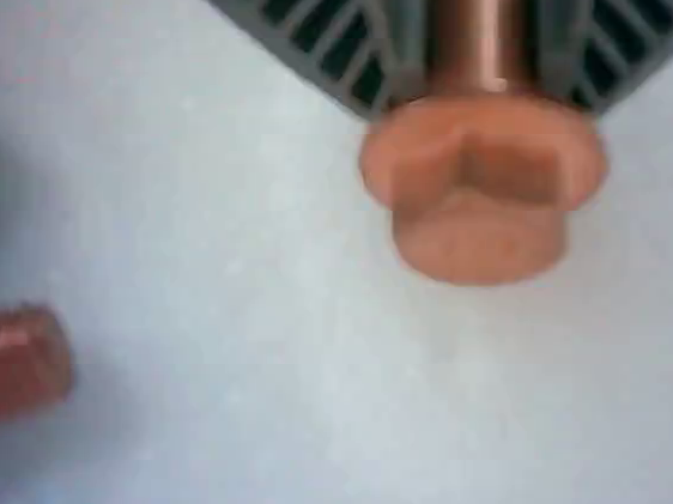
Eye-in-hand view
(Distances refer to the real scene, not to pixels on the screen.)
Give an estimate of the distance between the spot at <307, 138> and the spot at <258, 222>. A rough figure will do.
approximately 0.02 meters
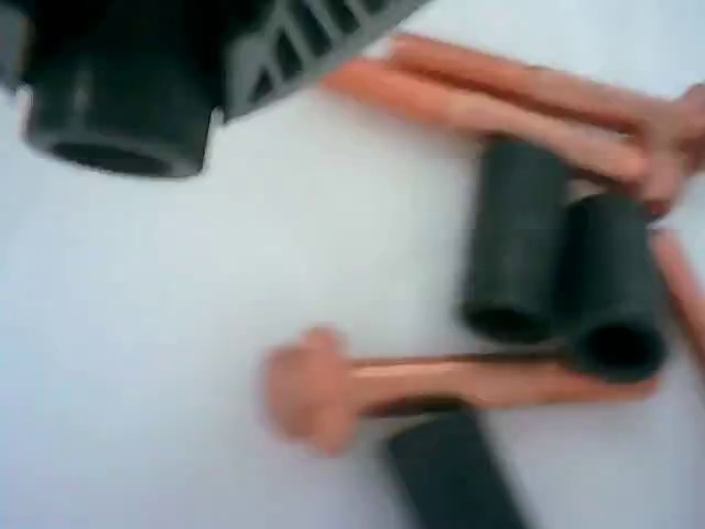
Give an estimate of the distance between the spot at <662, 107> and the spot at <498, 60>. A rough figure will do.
approximately 0.06 meters
